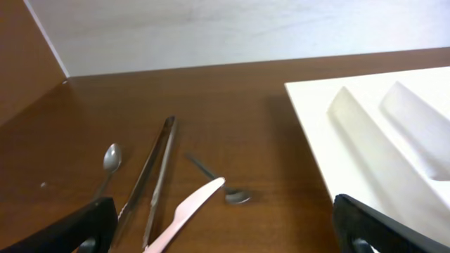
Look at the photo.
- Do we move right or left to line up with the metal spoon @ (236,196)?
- Right
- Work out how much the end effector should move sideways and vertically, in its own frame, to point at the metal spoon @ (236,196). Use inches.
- 0.5 inches to the right / 5.1 inches down
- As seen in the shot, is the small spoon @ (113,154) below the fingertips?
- No
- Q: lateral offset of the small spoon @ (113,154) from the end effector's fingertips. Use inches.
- 6.7 inches to the left
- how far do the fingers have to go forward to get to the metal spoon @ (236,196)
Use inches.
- 5.7 inches
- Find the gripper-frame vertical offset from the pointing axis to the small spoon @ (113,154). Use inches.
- 4.6 inches down
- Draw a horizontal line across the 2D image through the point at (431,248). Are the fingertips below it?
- No
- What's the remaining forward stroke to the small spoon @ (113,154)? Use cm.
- 21.9 centimeters
